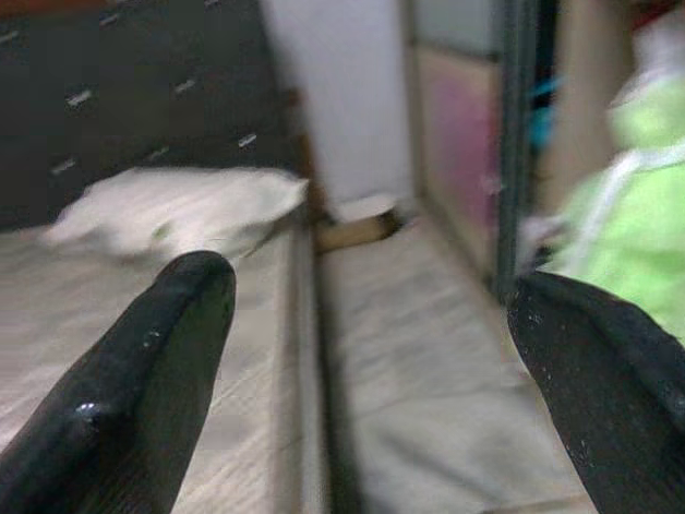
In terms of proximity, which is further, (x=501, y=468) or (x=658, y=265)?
(x=501, y=468)

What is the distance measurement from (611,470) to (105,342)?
0.080 metres

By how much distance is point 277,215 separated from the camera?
1039mm

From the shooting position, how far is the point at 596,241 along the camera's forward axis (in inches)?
29.20

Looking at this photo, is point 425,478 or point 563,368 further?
point 425,478

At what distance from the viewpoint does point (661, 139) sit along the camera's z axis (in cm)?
67.2

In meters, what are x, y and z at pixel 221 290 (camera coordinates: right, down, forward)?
(-0.025, 0.007, 0.094)

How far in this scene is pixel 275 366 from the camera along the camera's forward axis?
681 millimetres

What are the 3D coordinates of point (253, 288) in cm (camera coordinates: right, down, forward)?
(-17.4, 6.2, 87.3)

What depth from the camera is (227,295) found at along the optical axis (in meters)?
0.100

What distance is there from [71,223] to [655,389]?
4.187 feet

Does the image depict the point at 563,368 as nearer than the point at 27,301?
Yes

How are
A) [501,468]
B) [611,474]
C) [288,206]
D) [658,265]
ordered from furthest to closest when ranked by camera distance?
[288,206], [501,468], [658,265], [611,474]

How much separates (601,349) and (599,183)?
0.800 metres

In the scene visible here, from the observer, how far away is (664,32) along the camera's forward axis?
2.079 ft

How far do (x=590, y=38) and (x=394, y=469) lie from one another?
3.001 ft

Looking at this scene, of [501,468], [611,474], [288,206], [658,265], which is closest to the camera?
[611,474]

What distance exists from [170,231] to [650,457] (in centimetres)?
96.2

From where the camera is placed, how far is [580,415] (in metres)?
0.077

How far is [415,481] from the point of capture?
2.913 ft

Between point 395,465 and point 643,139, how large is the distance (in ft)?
2.469

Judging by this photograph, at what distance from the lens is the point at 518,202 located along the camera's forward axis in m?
1.020

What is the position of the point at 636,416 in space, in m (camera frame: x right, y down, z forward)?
(0.042, 0.023, 0.063)
